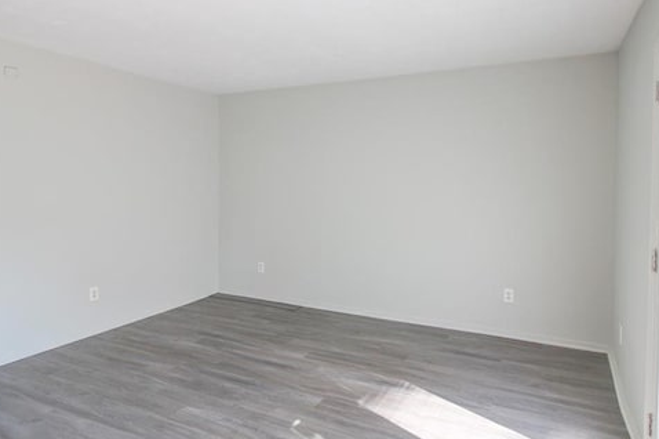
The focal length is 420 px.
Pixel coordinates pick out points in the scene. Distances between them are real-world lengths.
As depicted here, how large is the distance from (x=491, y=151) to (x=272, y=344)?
264cm

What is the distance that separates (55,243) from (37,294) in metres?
0.43

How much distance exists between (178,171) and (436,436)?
3835 mm

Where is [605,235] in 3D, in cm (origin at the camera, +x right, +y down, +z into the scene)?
(233, 13, 334)

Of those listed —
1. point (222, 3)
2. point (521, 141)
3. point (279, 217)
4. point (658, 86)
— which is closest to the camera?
point (658, 86)

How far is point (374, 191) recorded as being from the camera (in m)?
4.36

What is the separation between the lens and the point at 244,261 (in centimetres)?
530

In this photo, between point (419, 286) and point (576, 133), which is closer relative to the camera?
point (576, 133)

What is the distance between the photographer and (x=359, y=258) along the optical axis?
4.51 m

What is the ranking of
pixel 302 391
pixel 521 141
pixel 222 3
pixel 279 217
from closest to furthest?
pixel 222 3 < pixel 302 391 < pixel 521 141 < pixel 279 217

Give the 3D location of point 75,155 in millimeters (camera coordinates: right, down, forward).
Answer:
(-2213, -572, 3864)

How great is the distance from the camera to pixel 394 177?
4223 millimetres

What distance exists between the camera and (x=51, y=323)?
150 inches

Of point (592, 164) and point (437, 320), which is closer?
point (592, 164)

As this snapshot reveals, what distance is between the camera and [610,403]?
2.59 meters

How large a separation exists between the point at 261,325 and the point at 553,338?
9.04 ft

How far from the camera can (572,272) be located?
11.4ft

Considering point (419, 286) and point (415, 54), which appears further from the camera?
point (419, 286)

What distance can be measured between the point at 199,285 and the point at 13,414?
99.2 inches

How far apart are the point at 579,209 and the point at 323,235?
8.45 ft

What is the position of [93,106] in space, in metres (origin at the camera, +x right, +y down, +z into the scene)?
(-2.13, -1.03, 3.96)

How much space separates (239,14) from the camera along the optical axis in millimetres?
2644

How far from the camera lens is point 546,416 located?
2.50 meters
